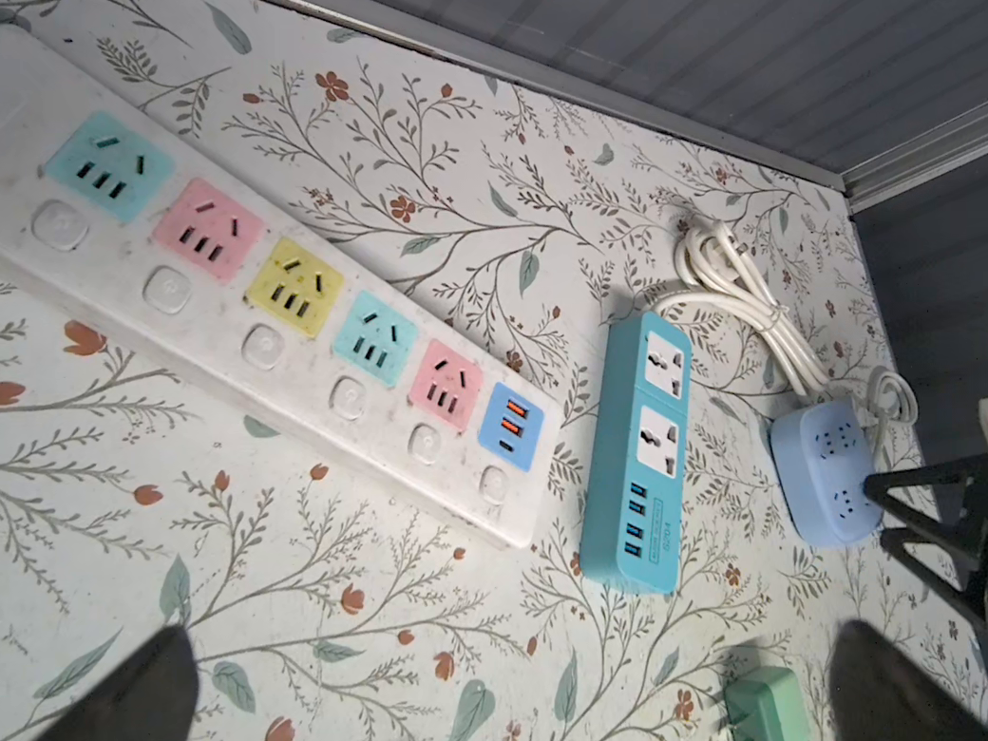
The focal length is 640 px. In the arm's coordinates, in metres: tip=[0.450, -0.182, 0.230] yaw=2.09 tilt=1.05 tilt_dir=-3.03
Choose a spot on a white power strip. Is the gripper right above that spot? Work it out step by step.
White power strip: pixel (191, 276)
Where the gripper would land: (199, 645)
Error right in the picture ≈ -0.035 m
Error up in the picture ≈ 0.126 m
Picture right, in the arm's axes = (cos(yaw), sin(yaw)) = (cos(2.09), sin(2.09)) = (-0.496, 0.868)
Picture up, in the arm's axes = (-sin(yaw), cos(yaw)) = (-0.868, -0.496)
Move = error right * picture right + error up * picture up = -0.035 * (-0.496, 0.868) + 0.126 * (-0.868, -0.496) = (-0.092, -0.093) m
Goal = tip + move = (0.450, -0.182) + (-0.092, -0.093) = (0.358, -0.275) m
Distance to move = sqrt((-0.092)^2 + (-0.093)^2) = 0.131 m
Lined up (within 0.02 m)? 0.131 >= 0.02, so no
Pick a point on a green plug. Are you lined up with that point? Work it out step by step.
Green plug: pixel (769, 715)
Where the gripper would land: (199, 645)
Error right in the picture ≈ 0.320 m
Error up in the picture ≈ -0.039 m
Picture right, in the arm's axes = (cos(yaw), sin(yaw)) = (cos(2.09), sin(2.09)) = (-0.496, 0.868)
Picture up, in the arm's axes = (-sin(yaw), cos(yaw)) = (-0.868, -0.496)
Move = error right * picture right + error up * picture up = 0.320 * (-0.496, 0.868) + (-0.039) * (-0.868, -0.496) = (-0.125, 0.297) m
Goal = tip + move = (0.450, -0.182) + (-0.125, 0.297) = (0.325, 0.115) m
Distance to move = sqrt((-0.125)^2 + 0.297^2) = 0.322 m
Lined up (within 0.02 m)? 0.322 >= 0.02, so no
